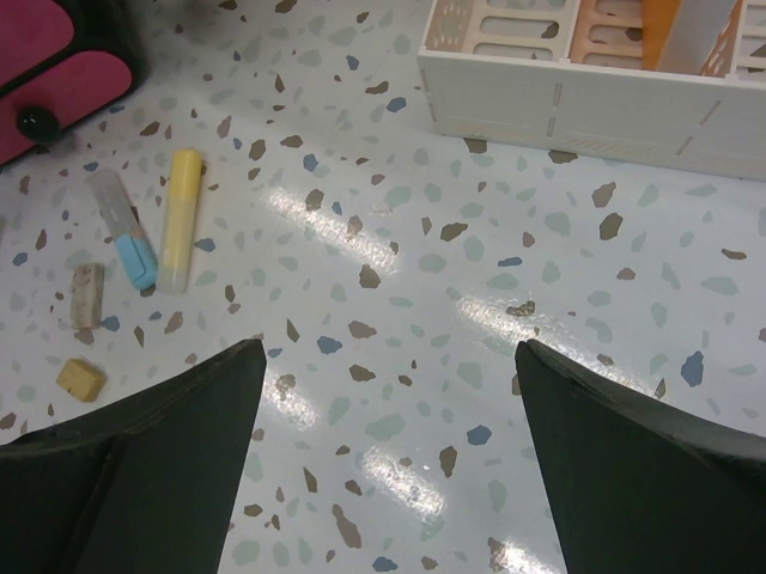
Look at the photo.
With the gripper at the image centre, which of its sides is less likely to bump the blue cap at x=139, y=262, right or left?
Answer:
right
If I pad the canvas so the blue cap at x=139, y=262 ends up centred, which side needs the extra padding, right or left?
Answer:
left
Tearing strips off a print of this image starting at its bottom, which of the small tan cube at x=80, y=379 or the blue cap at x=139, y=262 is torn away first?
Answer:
the small tan cube
